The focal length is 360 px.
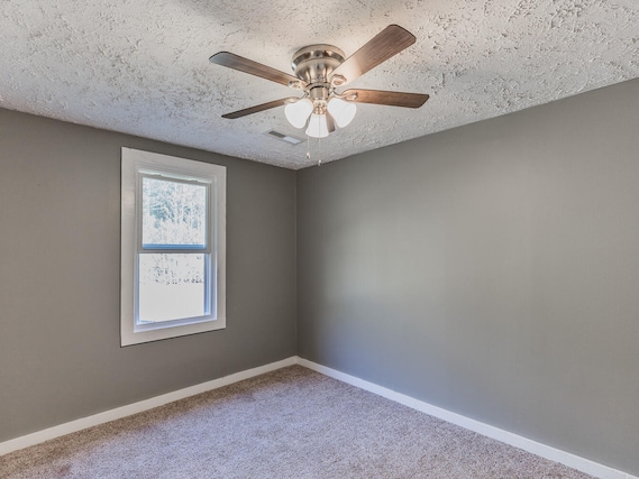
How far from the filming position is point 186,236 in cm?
345

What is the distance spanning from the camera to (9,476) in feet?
7.11

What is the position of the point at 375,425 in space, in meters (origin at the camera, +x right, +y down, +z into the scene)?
(0.44, 1.47, 2.84)

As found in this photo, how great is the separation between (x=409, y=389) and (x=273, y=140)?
2528 mm

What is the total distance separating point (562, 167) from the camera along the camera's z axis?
94.7 inches

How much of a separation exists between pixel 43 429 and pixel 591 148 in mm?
4201

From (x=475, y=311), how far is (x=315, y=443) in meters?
1.56

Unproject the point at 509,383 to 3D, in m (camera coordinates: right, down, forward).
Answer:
(1.36, 1.03, 2.61)

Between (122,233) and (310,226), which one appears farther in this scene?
(310,226)

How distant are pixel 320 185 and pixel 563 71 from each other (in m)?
2.44

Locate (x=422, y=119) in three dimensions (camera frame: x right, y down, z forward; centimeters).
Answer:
(78, -91, 274)

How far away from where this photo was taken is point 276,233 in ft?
13.6

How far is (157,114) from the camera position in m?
2.58

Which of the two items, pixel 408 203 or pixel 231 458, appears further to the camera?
pixel 408 203

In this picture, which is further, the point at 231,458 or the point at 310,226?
the point at 310,226

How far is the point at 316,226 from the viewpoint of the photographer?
13.4 ft

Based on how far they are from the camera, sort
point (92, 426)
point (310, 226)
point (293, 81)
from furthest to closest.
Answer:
point (310, 226)
point (92, 426)
point (293, 81)

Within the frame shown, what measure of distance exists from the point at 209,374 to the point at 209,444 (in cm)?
102

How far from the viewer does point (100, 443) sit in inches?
100

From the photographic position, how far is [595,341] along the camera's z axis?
2.26 metres

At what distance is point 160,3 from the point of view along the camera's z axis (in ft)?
4.72

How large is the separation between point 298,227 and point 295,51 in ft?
8.74

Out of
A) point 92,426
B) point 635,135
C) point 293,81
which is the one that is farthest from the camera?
point 92,426
